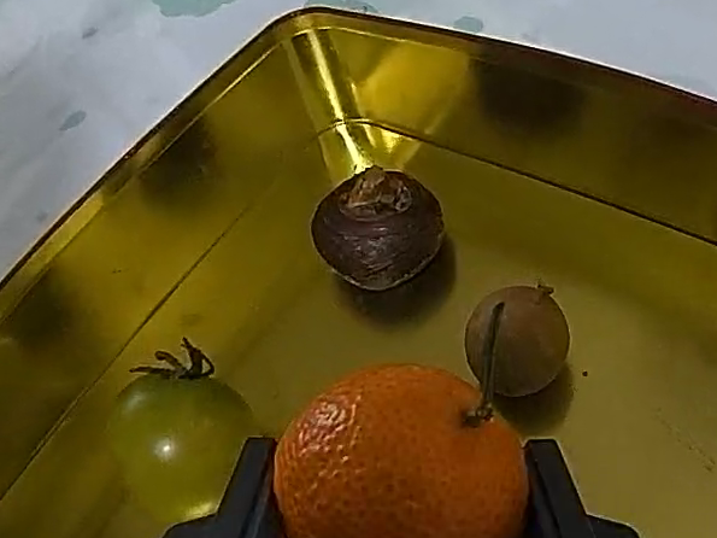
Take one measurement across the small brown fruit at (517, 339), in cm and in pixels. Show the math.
True size ≈ 2.5 cm
Endpoints: (517, 286), (517, 396)
Size in the image = 396 − 286 = 110 px
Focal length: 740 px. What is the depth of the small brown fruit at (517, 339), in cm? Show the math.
Distance = focal length × true size / size in the image = 740 × 2.5 / 110 = 16.8 cm
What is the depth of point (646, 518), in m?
0.149
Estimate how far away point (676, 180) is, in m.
0.175
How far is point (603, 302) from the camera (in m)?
0.184
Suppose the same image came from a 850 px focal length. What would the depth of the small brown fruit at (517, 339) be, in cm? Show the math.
Distance = focal length × true size / size in the image = 850 × 2.5 / 110 = 19.3 cm
